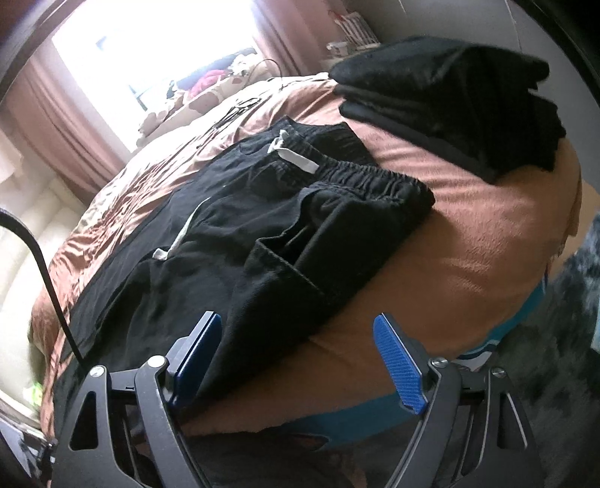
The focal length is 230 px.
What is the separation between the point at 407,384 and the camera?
0.072 metres

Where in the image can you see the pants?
(285, 225)

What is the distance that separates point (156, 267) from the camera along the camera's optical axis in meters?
0.283

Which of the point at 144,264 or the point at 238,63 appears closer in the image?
the point at 144,264

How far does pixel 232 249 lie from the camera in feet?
0.770

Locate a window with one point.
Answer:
(158, 45)

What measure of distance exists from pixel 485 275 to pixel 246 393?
194mm

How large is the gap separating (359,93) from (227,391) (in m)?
0.339

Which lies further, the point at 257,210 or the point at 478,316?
the point at 257,210

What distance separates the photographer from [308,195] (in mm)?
196

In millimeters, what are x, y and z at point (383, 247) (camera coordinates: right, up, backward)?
(57, 7, -158)

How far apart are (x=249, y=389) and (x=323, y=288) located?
0.315 ft

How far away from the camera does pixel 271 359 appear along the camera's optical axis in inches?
6.05

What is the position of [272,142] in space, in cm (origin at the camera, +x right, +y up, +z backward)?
(-4.4, 18.2, -35.0)

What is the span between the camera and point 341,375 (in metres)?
0.144

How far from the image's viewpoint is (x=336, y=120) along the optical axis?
320mm

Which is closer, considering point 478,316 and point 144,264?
point 478,316

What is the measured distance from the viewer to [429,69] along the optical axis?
13.6 cm

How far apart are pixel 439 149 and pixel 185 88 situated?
180.4cm
